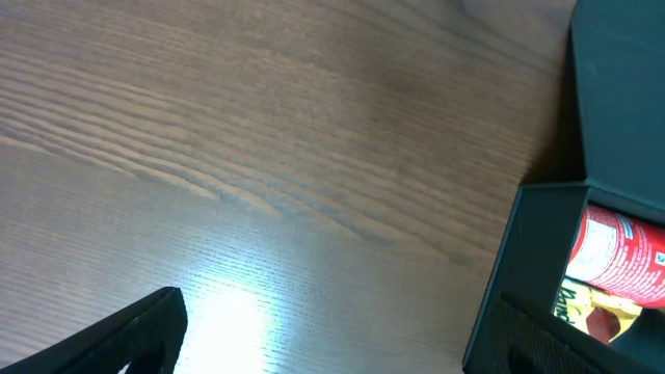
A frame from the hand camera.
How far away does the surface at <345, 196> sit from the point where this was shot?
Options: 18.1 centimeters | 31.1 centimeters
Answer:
31.1 centimeters
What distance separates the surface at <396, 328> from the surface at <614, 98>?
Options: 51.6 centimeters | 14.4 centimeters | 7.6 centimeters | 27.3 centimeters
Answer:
27.3 centimeters
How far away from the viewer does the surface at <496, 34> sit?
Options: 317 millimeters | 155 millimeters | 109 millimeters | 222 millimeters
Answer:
317 millimeters
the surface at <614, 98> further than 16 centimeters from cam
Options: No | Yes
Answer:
Yes
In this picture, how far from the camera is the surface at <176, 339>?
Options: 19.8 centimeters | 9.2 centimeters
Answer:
9.2 centimeters
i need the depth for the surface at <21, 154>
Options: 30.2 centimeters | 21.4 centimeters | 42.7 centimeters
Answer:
30.2 centimeters
